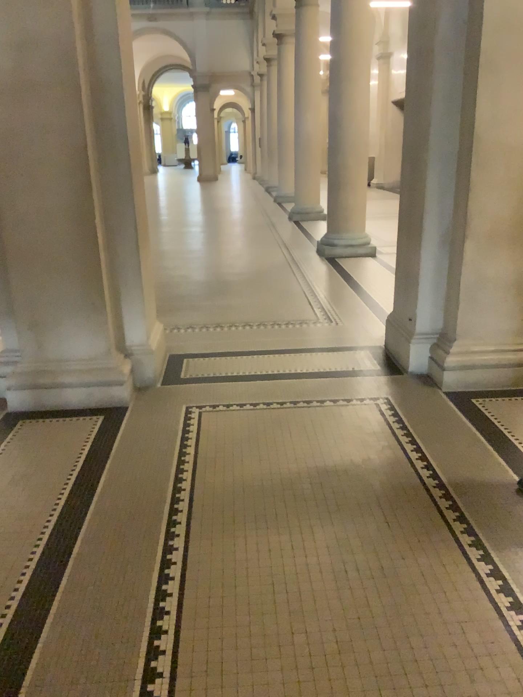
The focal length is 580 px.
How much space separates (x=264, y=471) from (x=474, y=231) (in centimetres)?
189

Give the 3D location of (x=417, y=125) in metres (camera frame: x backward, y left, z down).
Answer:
(-3.67, -0.99, -1.36)

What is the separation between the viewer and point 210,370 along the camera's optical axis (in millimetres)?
3967

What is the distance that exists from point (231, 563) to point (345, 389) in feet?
5.55

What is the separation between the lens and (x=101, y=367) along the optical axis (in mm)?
3473

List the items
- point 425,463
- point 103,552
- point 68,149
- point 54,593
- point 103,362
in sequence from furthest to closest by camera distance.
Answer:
1. point 103,362
2. point 68,149
3. point 425,463
4. point 103,552
5. point 54,593

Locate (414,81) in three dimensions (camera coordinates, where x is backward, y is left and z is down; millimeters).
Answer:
(-3619, -958, -1616)

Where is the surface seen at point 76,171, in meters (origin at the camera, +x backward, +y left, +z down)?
(-3.21, 1.02, -0.94)

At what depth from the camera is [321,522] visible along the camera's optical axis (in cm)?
234

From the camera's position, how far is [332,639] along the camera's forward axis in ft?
5.85

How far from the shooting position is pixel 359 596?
1.95 metres

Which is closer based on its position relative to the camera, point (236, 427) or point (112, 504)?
point (112, 504)

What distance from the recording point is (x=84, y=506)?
249cm

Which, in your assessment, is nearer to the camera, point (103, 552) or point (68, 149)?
point (103, 552)

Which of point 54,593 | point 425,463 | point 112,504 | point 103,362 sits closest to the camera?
point 54,593

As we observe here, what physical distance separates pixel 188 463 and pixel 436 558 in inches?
48.4

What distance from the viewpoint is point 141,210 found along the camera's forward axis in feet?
12.5

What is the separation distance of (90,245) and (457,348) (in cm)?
230

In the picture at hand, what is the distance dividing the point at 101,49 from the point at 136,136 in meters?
0.57

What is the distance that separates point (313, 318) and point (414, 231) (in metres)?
1.39

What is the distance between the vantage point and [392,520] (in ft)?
7.68

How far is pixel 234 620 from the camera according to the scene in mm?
1868
